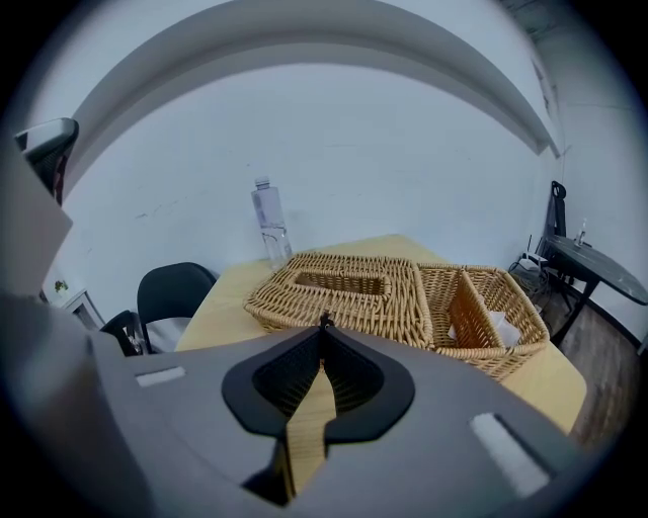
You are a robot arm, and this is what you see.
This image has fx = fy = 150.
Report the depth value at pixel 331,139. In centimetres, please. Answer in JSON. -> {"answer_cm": 36.8}
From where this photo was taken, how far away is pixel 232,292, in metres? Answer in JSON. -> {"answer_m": 0.317}
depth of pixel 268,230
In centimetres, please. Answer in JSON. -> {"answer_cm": 33.3}
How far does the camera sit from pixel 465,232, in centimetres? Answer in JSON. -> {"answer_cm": 56.9}
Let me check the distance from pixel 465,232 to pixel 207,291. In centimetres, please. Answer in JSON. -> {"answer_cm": 105.6}
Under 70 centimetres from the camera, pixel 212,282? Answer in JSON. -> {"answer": true}
